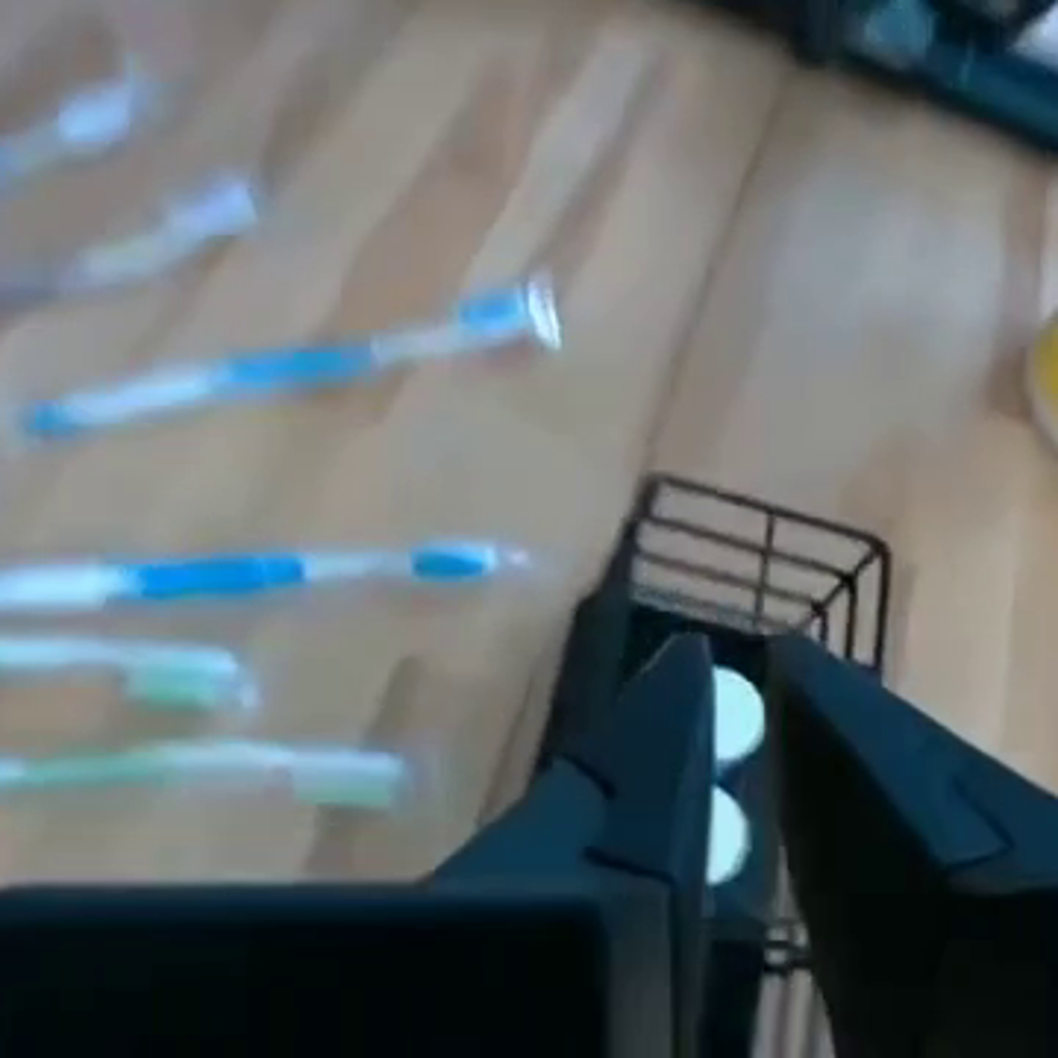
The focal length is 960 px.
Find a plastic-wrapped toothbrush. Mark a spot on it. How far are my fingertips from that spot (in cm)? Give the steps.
Where the fingertips would meet: pixel (757, 680), depth: about 10.9 cm
Plastic-wrapped toothbrush: pixel (504, 318), depth: about 40.7 cm
Forward = object depth - fingertip depth = 40.7 - 10.9 = 29.8 cm
Right of the fingertips: about -7.9 cm
Down from the fingertips: about -10.3 cm
Straight-line distance = sqrt(forward^2 + right^2 + down^2) = sqrt(29.8^2 + (-7.9)^2 + (-10.3)^2) = 32.5 cm
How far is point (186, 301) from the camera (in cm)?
37.3
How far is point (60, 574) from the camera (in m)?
0.309
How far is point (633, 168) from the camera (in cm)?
47.4
